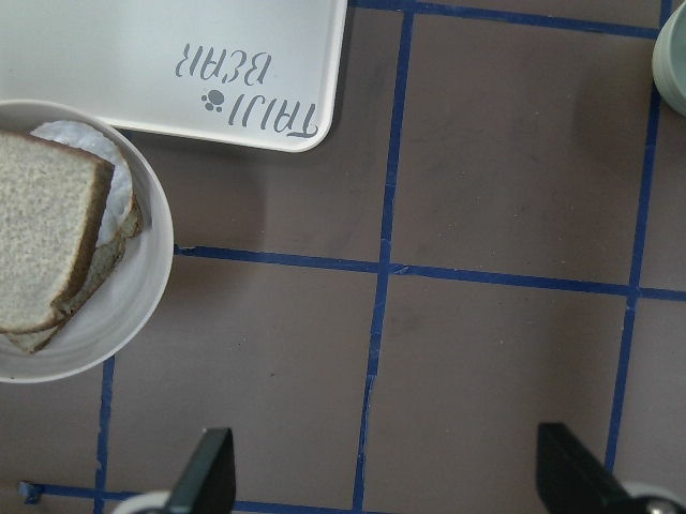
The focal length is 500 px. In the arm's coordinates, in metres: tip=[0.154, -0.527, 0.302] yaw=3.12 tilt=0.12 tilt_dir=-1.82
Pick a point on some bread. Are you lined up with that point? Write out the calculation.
Bread: pixel (54, 182)
Where the gripper would land: (351, 320)
Gap right in the picture ≈ -0.202 m
Gap up in the picture ≈ 0.115 m
Picture right, in the arm's axes = (cos(yaw), sin(yaw)) = (cos(3.12), sin(3.12)) = (-1.000, 0.022)
Picture up, in the arm's axes = (-sin(yaw), cos(yaw)) = (-0.022, -1.000)
Move = gap right · picture right + gap up · picture up = -0.202 · (-1.000, 0.022) + 0.115 · (-0.022, -1.000) = (0.199, -0.119) m
Goal = tip + move = (0.154, -0.527) + (0.199, -0.119) = (0.353, -0.646) m
Length of the move = √(0.199² + (-0.119)²) = 0.232 m
Lined up (within 0.02 m)? 0.232 ≥ 0.02, so no
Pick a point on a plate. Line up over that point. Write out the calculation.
Plate: pixel (120, 307)
Where the gripper would land: (351, 320)
Gap right in the picture ≈ -0.192 m
Gap up in the picture ≈ 0.022 m
Picture right, in the arm's axes = (cos(yaw), sin(yaw)) = (cos(3.12), sin(3.12)) = (-1.000, 0.022)
Picture up, in the arm's axes = (-sin(yaw), cos(yaw)) = (-0.022, -1.000)
Move = gap right · picture right + gap up · picture up = -0.192 · (-1.000, 0.022) + 0.022 · (-0.022, -1.000) = (0.192, -0.026) m
Goal = tip + move = (0.154, -0.527) + (0.192, -0.026) = (0.346, -0.553) m
Length of the move = √(0.192² + (-0.026)²) = 0.194 m
Already lined up (within 0.02 m)? 0.194 ≥ 0.02, so no
